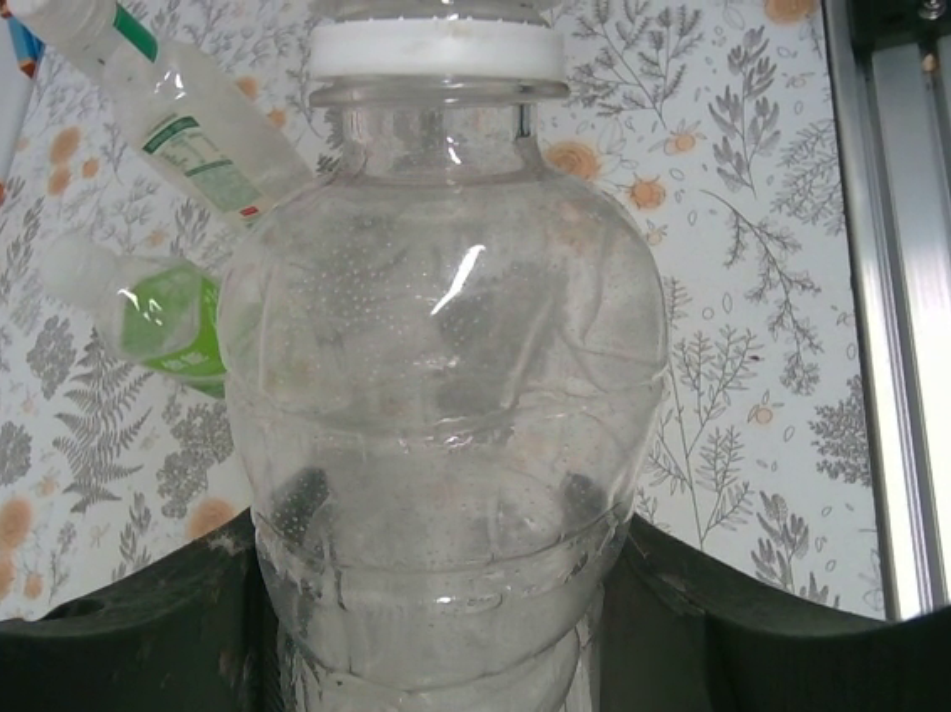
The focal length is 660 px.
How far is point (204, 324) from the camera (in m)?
0.362
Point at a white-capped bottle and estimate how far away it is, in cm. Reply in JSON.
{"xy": [150, 306], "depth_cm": 34.2}
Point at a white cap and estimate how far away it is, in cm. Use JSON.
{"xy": [79, 269], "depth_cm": 31.4}
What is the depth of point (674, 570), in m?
0.089
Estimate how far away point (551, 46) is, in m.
0.071
